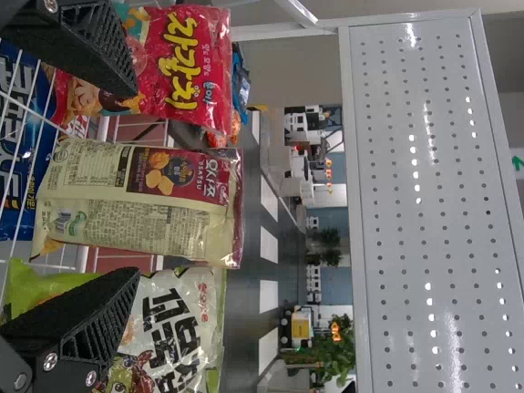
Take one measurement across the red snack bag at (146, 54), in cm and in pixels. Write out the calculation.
Physical size ≈ 13.7 cm
Edge pixels: (142, 113), (150, 7)
Size in pixels = √((150 - 142)² + (113 - 7)²) = 106 px
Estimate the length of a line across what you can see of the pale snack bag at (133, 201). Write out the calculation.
Physical size ≈ 22.5 cm
Edge pixels: (38, 196), (241, 208)
Size in pixels = √((241 - 38)² + (208 - 196)²) = 203 px
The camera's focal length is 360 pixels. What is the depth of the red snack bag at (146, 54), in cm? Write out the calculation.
Depth = focal length × physical size / size in pixels = 360 × 13.7 / 106 = 46.5 cm
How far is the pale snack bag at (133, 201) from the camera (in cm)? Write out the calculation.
Depth = focal length × physical size / size in pixels = 360 × 22.5 / 203 = 39.9 cm
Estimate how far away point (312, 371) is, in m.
6.484
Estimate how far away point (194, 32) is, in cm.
47.4
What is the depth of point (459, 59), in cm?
46.0
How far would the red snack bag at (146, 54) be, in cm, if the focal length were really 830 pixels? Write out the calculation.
Depth = focal length × physical size / size in pixels = 830 × 13.7 / 106 = 107.3 cm
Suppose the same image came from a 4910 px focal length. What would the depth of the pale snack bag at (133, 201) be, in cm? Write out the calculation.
Depth = focal length × physical size / size in pixels = 4910 × 22.5 / 203 = 544.2 cm
